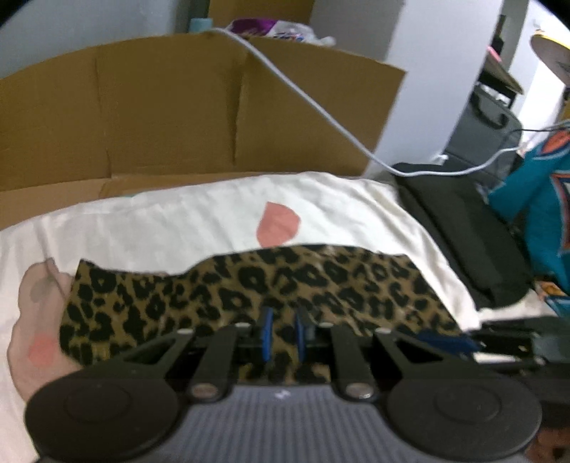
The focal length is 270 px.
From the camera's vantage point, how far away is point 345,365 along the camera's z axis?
71 millimetres

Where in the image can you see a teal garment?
(545, 214)

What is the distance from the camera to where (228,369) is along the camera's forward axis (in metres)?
0.070

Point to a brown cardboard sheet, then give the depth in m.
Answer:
[160, 118], 0.313 m

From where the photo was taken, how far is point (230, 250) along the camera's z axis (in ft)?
0.931

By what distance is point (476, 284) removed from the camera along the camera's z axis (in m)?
0.299

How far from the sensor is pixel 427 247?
337mm

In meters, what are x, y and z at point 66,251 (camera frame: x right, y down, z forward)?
(-0.251, 0.006, 0.225)

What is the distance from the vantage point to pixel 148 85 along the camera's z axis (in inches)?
10.75

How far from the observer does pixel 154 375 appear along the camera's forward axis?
62 mm

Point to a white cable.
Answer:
(321, 110)

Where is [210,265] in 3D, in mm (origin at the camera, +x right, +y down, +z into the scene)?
(-64, 16, 219)

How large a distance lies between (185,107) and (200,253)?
21.2 cm

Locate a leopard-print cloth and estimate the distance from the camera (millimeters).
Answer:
(249, 289), 208 millimeters

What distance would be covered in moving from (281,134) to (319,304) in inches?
10.84

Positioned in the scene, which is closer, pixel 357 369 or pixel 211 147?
pixel 357 369

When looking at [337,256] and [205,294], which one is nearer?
[205,294]

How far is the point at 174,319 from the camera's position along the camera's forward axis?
0.191 metres

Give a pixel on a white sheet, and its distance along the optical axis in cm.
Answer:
(178, 228), 28.9 cm

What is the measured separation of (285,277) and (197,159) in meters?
0.265

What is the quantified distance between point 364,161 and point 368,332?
33.5 centimetres

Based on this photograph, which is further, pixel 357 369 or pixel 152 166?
pixel 152 166
